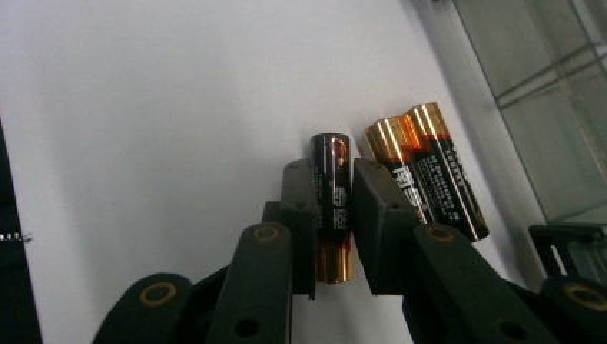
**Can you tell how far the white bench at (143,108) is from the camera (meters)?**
Around 0.119 m.

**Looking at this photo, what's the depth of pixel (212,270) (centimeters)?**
Around 11.3 cm.

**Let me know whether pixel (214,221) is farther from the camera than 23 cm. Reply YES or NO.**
NO.

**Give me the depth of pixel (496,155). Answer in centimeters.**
Around 11.8 cm.

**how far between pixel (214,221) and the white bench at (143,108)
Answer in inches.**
Around 2.0 in.

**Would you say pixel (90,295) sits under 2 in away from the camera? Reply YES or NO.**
NO.

